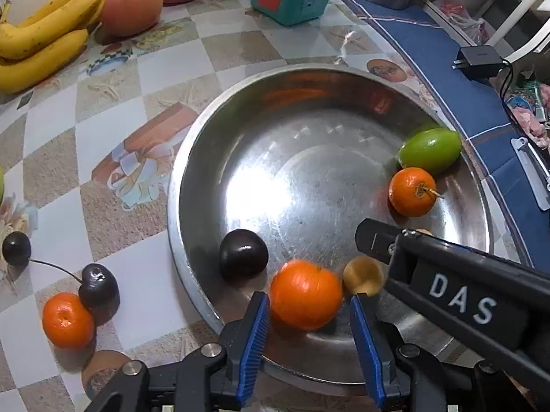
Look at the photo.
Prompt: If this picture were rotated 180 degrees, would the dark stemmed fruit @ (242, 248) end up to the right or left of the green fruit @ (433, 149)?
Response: Right

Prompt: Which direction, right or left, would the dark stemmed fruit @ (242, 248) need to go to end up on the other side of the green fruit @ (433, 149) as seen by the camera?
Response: Right

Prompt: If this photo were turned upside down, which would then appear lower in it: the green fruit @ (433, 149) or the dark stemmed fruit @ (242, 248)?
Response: The green fruit

